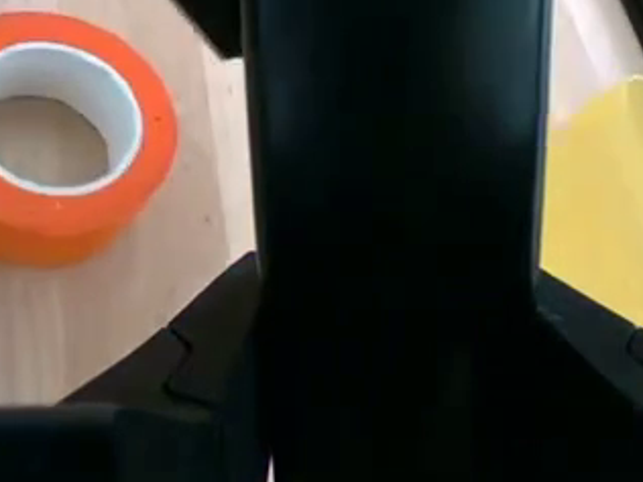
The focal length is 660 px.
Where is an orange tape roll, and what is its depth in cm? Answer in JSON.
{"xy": [25, 53], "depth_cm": 16.6}
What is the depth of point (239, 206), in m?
0.206
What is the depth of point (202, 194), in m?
0.201
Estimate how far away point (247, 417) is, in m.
0.069
